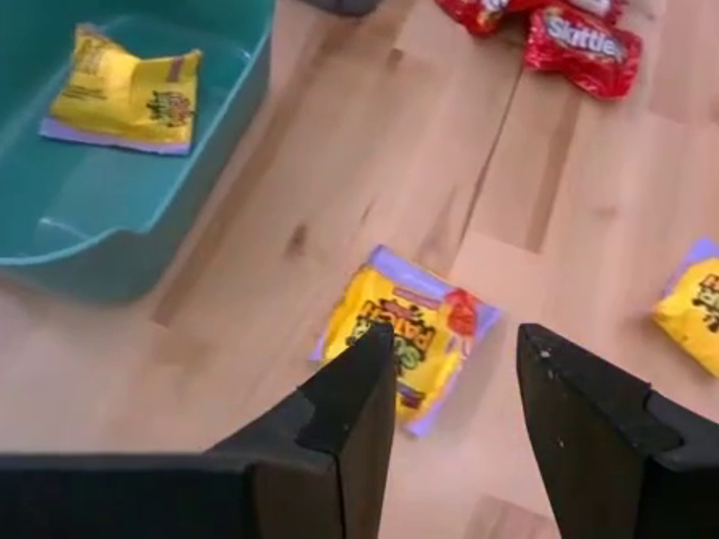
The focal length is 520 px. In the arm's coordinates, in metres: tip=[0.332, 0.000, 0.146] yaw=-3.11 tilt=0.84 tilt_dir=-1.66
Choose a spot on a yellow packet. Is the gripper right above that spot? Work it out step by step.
Yellow packet: at (126, 92)
Where the gripper would land: (391, 446)
Gap right in the image ~ -0.148 m
Gap up in the image ~ 0.171 m
Image right, in the arm's axes = (cos(yaw), sin(yaw)) = (cos(-3.11), sin(-3.11)) = (-1.000, -0.032)
Image up, in the arm's axes = (-sin(yaw), cos(yaw)) = (0.032, -1.000)
Move = gap right * image right + gap up * image up = -0.148 * (-1.000, -0.032) + 0.171 * (0.032, -1.000) = (0.153, -0.166) m
Target = tip + move = (0.332, 0.000) + (0.153, -0.166) = (0.485, -0.166) m
Length of the move = sqrt(0.153**2 + (-0.166)**2) = 0.226 m
Lined up (within 0.02 m)? 0.226 >= 0.02, so no
